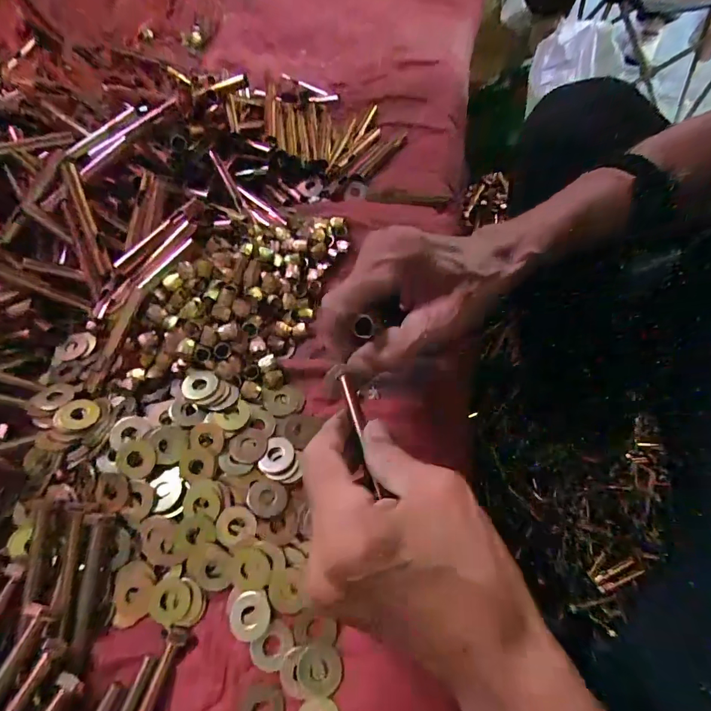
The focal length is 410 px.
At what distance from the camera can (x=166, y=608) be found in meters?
0.24

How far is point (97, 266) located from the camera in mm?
323

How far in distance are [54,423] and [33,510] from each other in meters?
0.06

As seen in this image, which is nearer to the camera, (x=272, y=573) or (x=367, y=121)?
(x=272, y=573)

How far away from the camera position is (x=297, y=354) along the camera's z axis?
0.33 meters

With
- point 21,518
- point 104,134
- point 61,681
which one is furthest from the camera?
point 104,134

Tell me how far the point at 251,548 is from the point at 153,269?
217 mm

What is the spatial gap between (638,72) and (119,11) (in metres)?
1.55

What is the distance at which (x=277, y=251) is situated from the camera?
34.7 cm

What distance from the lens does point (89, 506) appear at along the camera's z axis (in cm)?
25.8

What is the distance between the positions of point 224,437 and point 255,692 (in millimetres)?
145

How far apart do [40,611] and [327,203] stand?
36.7 cm

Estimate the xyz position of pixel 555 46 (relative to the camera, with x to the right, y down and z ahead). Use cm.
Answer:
(34.3, -52.9, 69.8)

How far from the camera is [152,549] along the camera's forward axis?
0.824 feet

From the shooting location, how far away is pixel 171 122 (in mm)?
352

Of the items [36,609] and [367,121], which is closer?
[36,609]

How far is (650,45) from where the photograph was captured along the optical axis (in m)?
1.30

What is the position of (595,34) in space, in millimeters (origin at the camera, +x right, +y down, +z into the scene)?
(403, -540, 684)

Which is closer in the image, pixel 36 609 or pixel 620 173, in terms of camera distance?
pixel 36 609

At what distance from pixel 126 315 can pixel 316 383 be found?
0.15 meters

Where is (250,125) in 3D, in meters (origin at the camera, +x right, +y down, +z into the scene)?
(-0.103, -0.226, 0.400)

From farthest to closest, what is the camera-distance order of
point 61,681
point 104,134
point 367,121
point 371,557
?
point 367,121 > point 104,134 > point 61,681 > point 371,557

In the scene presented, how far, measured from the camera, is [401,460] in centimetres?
20.2
